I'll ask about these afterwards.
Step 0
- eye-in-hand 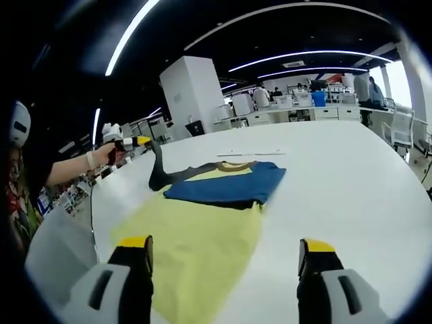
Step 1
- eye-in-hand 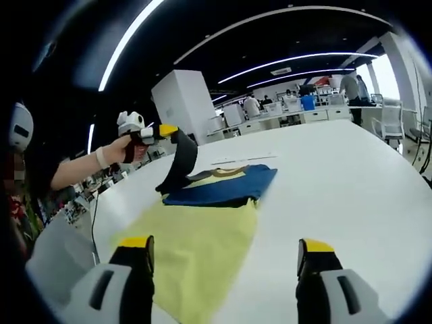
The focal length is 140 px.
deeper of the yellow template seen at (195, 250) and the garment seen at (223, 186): The garment.
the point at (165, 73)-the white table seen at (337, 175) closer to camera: The white table seen at (337, 175).
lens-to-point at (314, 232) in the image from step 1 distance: 15.6 cm.
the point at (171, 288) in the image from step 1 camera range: 13.6 cm.
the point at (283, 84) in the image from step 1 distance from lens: 517.6 cm.
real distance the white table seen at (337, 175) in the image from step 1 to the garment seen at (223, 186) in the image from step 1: 29.3 cm.
